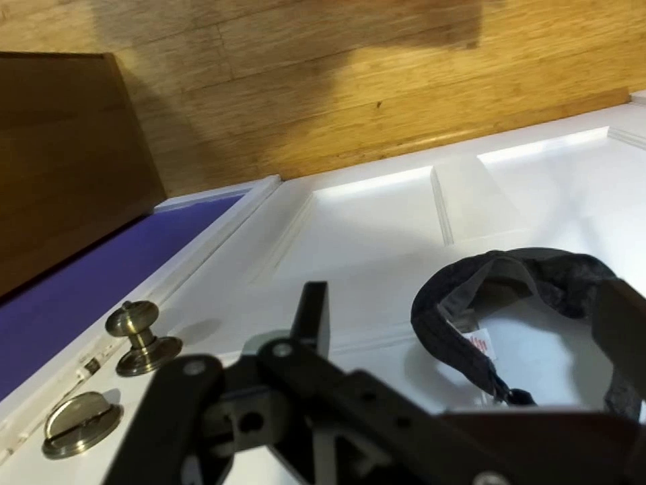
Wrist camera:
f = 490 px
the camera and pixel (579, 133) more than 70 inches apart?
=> no
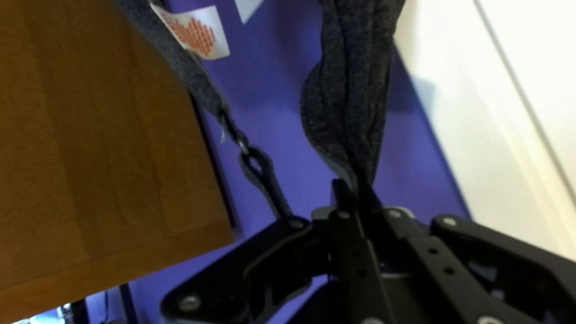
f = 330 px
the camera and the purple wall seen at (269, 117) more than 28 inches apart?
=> no
